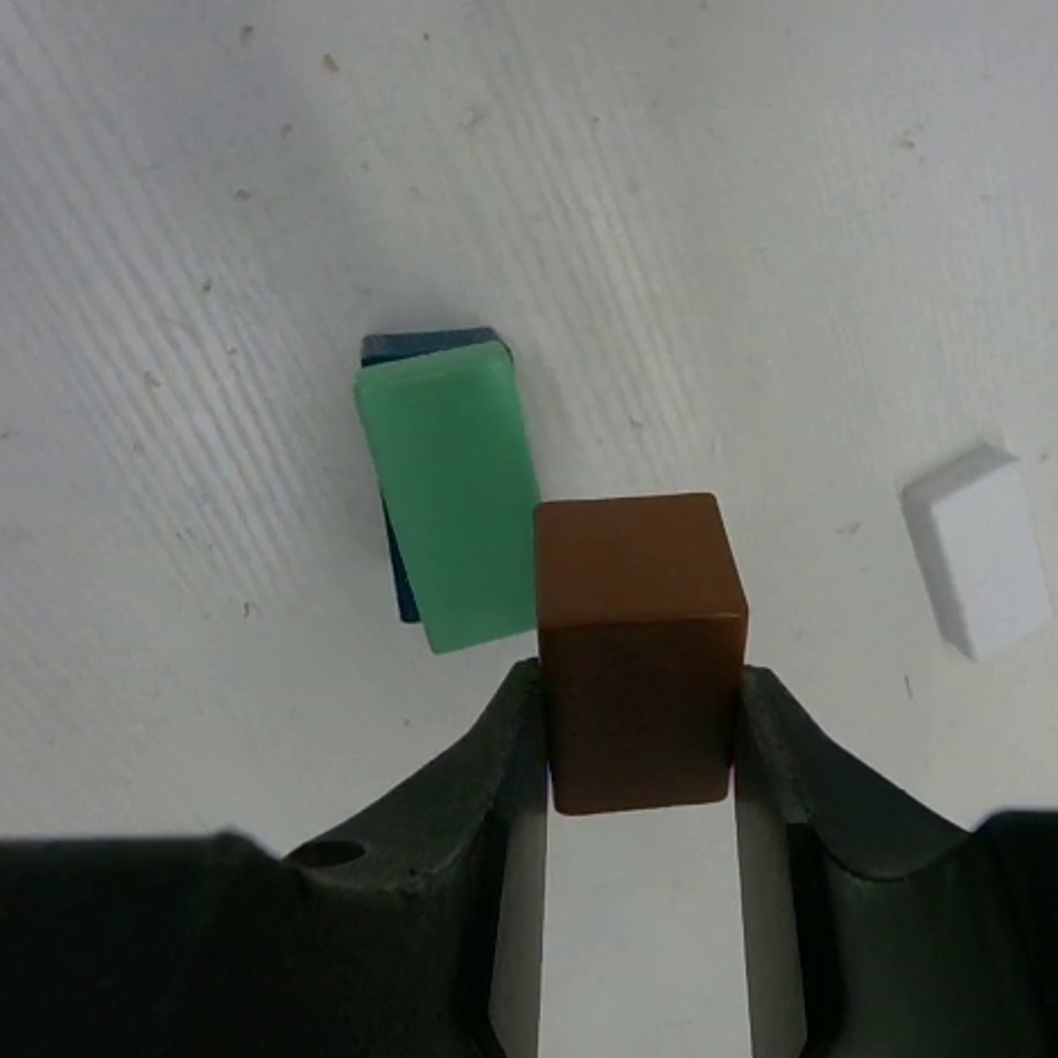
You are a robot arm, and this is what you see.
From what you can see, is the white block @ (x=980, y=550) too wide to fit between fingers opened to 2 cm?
Yes

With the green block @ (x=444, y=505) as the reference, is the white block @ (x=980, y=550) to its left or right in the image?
Right

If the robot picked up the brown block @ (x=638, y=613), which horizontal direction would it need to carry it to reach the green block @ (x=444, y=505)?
Left

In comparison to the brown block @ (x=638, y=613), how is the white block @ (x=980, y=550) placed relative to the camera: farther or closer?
Farther

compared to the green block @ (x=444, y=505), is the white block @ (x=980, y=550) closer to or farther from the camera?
Farther

